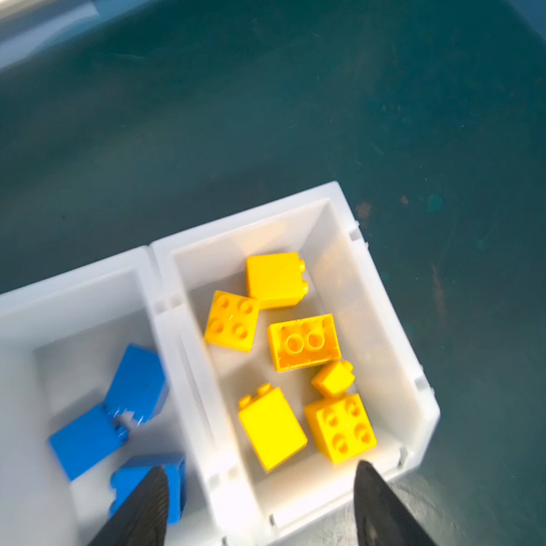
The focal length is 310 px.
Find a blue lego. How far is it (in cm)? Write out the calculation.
Location: (90, 438)
Opposite edges: (74, 420), (101, 460)
Apparent size = √((101 - 74)² + (460 - 420)²) = 48 px
Physical size ≈ 3.0 cm
Depth = focal length · physical size / apparent size = 310 · 3.0 / 48 = 19.4 cm
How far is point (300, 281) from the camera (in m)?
0.216
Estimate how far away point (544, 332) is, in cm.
25.8
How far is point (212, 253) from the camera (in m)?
0.192
